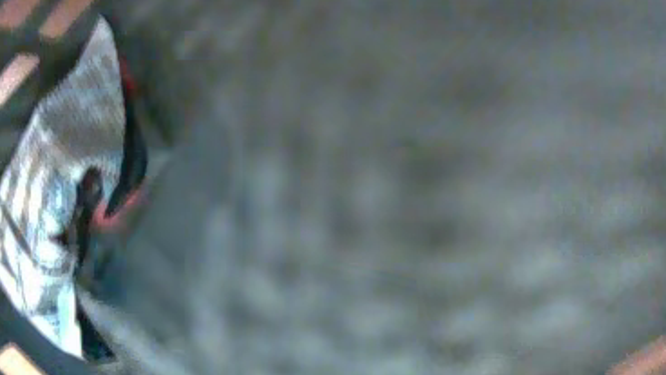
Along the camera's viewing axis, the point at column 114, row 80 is 21.8 centimetres out.
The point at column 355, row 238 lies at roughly 24.2 centimetres from the camera.
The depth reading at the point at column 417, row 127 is 23.3 centimetres.
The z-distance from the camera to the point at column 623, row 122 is 22.7 centimetres.
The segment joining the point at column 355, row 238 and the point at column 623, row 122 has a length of 11.0 centimetres.
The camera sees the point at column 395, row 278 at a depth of 24.4 centimetres.
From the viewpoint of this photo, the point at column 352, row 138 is 23.5 centimetres away.
